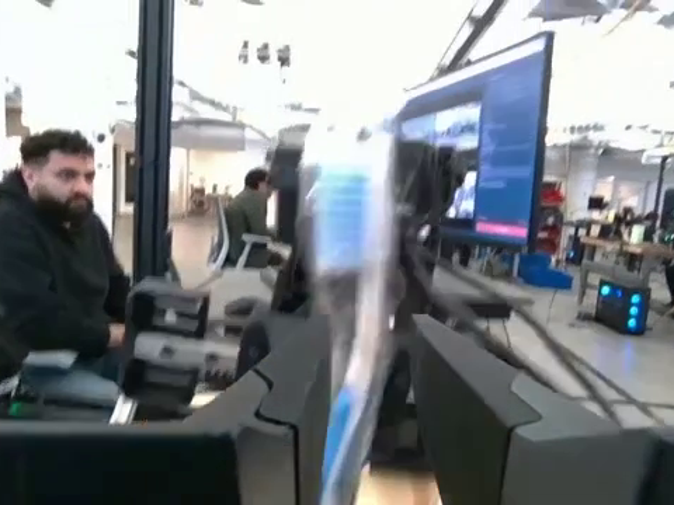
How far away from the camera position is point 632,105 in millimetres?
4799

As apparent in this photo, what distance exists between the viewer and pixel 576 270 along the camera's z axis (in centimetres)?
544.8

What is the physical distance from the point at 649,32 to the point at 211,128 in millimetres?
3993

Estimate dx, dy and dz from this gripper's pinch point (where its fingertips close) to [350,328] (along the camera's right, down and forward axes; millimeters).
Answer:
(-5, 2, 12)

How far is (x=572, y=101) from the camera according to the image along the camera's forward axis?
4822 mm

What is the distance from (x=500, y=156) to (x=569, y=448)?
993mm

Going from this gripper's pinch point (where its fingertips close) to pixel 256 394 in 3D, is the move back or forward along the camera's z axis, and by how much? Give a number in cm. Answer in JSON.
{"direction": "back", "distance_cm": 4.3}

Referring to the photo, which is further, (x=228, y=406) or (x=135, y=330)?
(x=135, y=330)

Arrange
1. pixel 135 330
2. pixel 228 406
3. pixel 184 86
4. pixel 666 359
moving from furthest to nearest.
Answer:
pixel 184 86 → pixel 666 359 → pixel 135 330 → pixel 228 406

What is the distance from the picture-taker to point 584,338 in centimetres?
422.1

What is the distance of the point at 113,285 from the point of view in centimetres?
143.2

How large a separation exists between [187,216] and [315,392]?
4946 mm

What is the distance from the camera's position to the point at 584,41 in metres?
3.942

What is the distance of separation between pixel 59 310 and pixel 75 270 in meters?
0.142

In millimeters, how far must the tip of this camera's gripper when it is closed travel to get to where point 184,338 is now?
131

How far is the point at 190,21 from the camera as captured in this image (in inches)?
151.81

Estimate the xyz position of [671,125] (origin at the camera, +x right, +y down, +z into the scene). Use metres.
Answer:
(3.494, -1.326, 4.777)

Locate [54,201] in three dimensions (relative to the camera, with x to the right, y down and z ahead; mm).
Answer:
(-747, -135, 1174)

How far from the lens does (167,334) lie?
0.691 feet

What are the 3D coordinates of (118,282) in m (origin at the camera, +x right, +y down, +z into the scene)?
(-0.706, 0.098, 1.446)

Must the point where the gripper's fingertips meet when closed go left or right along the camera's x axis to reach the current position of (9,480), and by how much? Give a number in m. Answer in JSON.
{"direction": "left", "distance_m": 0.034}

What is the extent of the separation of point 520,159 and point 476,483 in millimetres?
933

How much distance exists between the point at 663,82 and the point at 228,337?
590.1cm

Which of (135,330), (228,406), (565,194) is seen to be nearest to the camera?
(228,406)

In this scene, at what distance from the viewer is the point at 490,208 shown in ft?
3.243

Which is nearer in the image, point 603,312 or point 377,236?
point 377,236

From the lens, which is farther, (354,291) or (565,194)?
(565,194)
